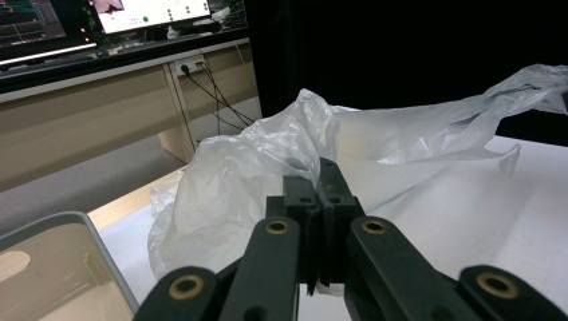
Check which of the surface at (180, 137) and the surface at (129, 256) is farther from the camera.
=> surface at (180, 137)
Please tell me the depth of the surface at (235, 24) as seen from the camera. Give it in m. Number only.
=> 1.89
Ranking the surface at (15, 16) and the surface at (457, 266) by distance from the camera, which comes out farther?
=> surface at (15, 16)
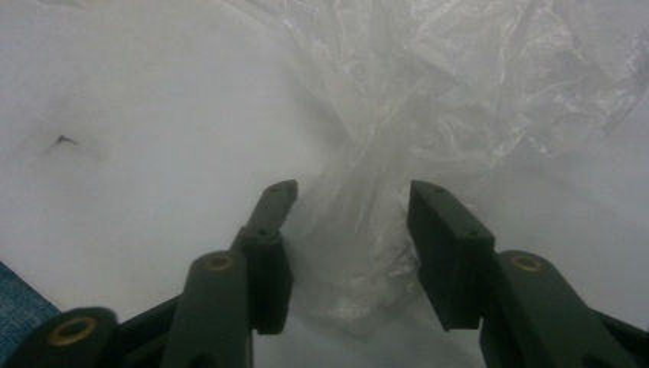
Check which of the surface at (498, 338) and the surface at (369, 293) is farther from the camera.
=> surface at (369, 293)
Please tell me the depth of the surface at (55, 166) as seen from the camera. Give it in m. Number only.
=> 0.14
Ranking the surface at (147, 335) and the surface at (583, 180) by distance from the camera, which comes out farther?
=> surface at (583, 180)
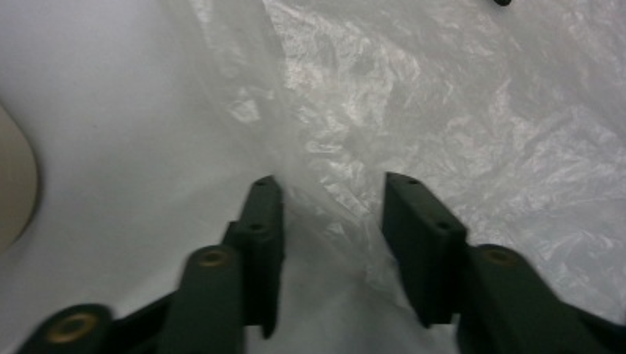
Please tell me the depth of the surface at (360, 252) as seen from the camera. Give it in m. Number only.
=> 0.10
Ranking the surface at (202, 55) and the surface at (596, 93) by distance from the camera, which comes out farther?
=> surface at (596, 93)
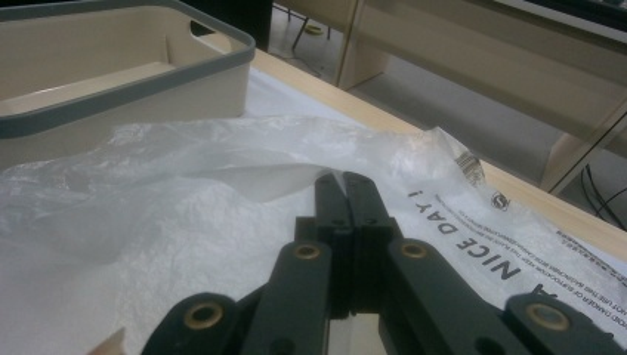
Please tell me the depth of the surface at (204, 246) as seen from the camera. Give it in m. Number only.
=> 0.26
Ranking the surface at (420, 153) and the surface at (48, 266) by distance from the camera, which comes out farther?
=> surface at (420, 153)
